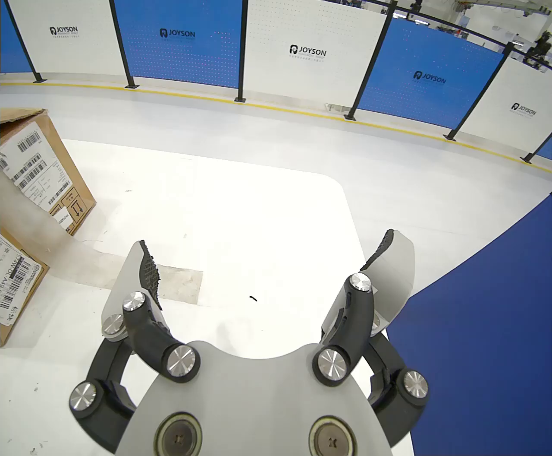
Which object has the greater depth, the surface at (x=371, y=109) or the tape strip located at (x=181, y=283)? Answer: surface at (x=371, y=109)
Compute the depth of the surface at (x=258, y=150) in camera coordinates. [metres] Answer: 1.9
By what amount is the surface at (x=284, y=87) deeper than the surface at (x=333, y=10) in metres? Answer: 0.6
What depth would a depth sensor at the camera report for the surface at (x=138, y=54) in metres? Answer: 2.3
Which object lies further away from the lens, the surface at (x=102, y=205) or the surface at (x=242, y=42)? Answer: surface at (x=242, y=42)
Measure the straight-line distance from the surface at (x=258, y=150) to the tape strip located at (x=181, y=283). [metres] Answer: 1.7
